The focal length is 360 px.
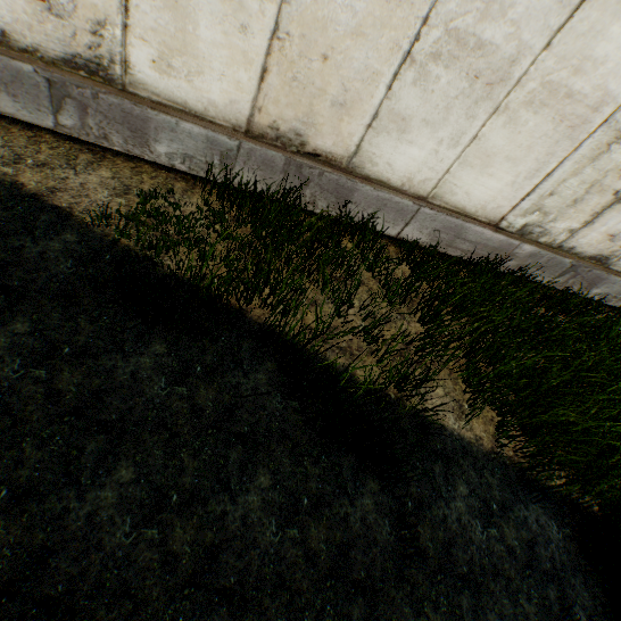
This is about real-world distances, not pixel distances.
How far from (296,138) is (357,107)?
74cm

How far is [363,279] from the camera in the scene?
4.73 metres

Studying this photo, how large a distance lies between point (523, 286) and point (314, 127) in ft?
12.4

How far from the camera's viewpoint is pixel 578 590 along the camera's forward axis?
11.4 feet

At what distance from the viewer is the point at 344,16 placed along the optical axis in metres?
3.09

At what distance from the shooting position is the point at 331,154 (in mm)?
4183

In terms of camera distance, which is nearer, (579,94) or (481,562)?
(481,562)

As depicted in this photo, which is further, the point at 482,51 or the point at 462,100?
the point at 462,100

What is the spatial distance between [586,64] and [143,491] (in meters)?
5.41

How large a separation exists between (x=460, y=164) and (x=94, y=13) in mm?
3946

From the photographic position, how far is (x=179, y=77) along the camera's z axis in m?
3.51

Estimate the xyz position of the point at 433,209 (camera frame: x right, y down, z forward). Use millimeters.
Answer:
(1679, -1377, 4821)

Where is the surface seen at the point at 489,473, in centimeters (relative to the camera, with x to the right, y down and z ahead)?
(188, 169, 382)

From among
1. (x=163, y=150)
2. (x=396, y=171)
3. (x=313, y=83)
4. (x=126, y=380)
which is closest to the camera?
(x=126, y=380)

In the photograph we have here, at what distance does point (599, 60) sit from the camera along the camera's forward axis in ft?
11.1

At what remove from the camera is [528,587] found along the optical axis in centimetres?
331

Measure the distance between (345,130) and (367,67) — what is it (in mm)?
654

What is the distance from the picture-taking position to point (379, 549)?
9.88 feet

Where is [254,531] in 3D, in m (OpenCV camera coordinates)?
(-0.41, 1.61, 2.76)

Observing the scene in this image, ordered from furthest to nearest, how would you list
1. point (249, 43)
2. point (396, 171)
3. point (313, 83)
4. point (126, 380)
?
point (396, 171)
point (313, 83)
point (249, 43)
point (126, 380)

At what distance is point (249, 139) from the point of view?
4.02m

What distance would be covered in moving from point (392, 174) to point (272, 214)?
161 cm

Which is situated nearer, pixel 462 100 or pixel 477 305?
pixel 462 100
